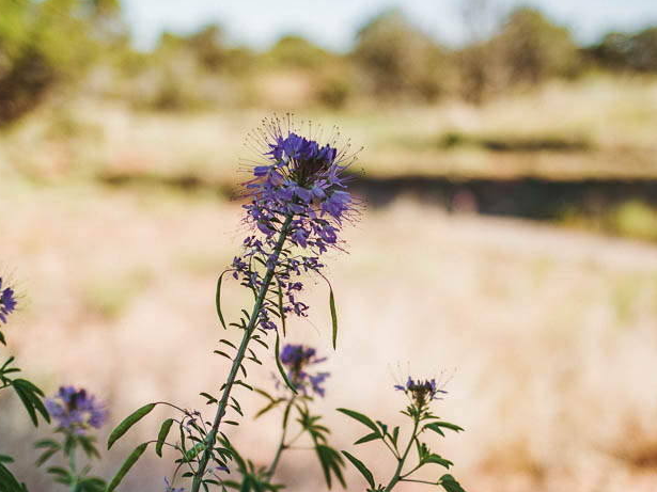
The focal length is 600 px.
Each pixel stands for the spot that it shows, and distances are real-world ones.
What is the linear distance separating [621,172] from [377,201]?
678cm

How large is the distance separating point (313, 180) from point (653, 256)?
9.13 m

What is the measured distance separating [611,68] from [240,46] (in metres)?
18.3

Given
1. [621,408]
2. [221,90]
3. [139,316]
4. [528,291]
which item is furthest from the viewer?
[221,90]

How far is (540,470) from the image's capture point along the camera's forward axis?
4061 mm

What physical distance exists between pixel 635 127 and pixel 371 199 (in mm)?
12446

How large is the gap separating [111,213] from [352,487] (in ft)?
23.4

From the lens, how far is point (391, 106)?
1037 inches

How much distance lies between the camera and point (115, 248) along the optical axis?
26.3 ft

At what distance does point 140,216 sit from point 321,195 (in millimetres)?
8993

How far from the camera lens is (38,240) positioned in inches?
304

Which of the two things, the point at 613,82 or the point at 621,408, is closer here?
the point at 621,408

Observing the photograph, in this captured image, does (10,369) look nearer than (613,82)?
Yes

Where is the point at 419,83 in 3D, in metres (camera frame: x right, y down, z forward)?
(3.79, -6.65, 25.53)

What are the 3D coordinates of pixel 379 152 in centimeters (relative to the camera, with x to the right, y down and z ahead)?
(158, -281, 1859)

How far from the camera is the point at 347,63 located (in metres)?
29.7

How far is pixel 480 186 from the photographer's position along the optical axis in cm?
1461

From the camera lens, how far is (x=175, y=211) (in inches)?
395

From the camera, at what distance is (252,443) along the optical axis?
4.28m

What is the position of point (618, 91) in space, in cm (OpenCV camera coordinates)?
(1227, -650, 2575)

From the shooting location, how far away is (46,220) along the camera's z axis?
28.5ft

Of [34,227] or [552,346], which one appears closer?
[552,346]

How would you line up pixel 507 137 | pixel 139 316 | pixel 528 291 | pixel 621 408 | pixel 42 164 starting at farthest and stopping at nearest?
1. pixel 507 137
2. pixel 42 164
3. pixel 528 291
4. pixel 139 316
5. pixel 621 408
